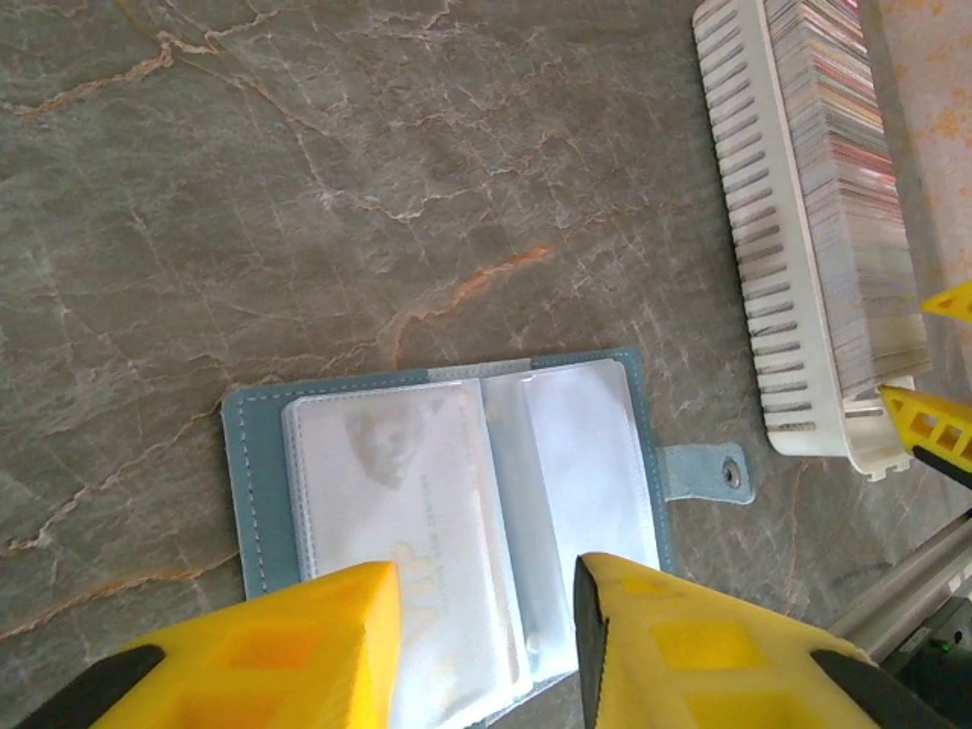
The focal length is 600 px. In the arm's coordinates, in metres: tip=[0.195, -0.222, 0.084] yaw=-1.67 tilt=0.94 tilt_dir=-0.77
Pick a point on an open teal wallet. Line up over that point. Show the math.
Open teal wallet: at (456, 470)
Where the gripper would land: (312, 562)
Gap right in the image ≈ 0.041 m
Gap up in the image ≈ 0.023 m
Image right, in the arm's axes = (cos(yaw), sin(yaw)) = (cos(-1.67), sin(-1.67)) = (-0.099, -0.995)
Image up, in the arm's axes = (-sin(yaw), cos(yaw)) = (0.995, -0.099)
Move = gap right × image right + gap up × image up = 0.041 × (-0.099, -0.995) + 0.023 × (0.995, -0.099) = (0.019, -0.043) m
Goal = tip + move = (0.195, -0.222) + (0.019, -0.043) = (0.214, -0.265) m
Length of the move = √(0.019² + (-0.043)²) = 0.047 m
Lined up to begin with (within 0.02 m)? 0.047 ≥ 0.02, so no
